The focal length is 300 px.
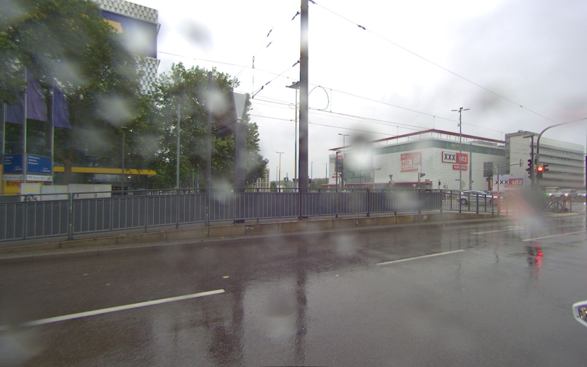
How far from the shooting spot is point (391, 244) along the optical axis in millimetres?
11303

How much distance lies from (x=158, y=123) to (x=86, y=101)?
21.4 feet

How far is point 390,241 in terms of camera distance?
11318 mm

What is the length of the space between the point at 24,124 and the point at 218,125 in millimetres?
35146

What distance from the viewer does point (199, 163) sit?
132ft

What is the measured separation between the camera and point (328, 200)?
9.86m

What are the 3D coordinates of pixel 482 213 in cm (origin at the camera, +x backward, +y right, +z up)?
(-1453, 903, -126)

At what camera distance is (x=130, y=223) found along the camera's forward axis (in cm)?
687

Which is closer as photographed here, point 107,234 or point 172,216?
point 107,234

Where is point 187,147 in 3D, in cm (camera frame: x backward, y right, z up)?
(-3606, -1295, 440)

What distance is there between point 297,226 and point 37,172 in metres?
27.8

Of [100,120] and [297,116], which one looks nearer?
[297,116]

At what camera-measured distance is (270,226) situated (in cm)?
857

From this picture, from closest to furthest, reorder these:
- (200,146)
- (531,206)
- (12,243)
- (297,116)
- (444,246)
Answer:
(12,243), (297,116), (444,246), (531,206), (200,146)

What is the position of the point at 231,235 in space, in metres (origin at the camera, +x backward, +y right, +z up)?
(-7.81, -1.67, -1.24)

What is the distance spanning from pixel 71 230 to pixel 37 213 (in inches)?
26.0

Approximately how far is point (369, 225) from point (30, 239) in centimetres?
881

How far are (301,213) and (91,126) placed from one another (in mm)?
30246

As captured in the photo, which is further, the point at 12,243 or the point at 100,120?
the point at 100,120

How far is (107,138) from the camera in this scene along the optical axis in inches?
1200

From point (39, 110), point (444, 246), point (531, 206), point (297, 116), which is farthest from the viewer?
point (39, 110)

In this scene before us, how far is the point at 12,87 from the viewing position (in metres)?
21.6

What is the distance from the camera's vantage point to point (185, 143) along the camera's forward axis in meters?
37.1
